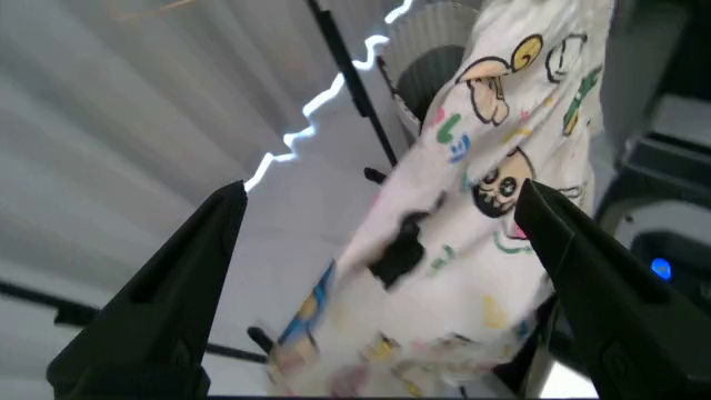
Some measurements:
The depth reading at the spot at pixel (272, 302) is 1.30 m.
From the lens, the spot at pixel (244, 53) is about 1.39 m away.
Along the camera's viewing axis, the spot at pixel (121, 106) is 1.18 m out.
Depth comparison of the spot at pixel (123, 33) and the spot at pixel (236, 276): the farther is the spot at pixel (236, 276).
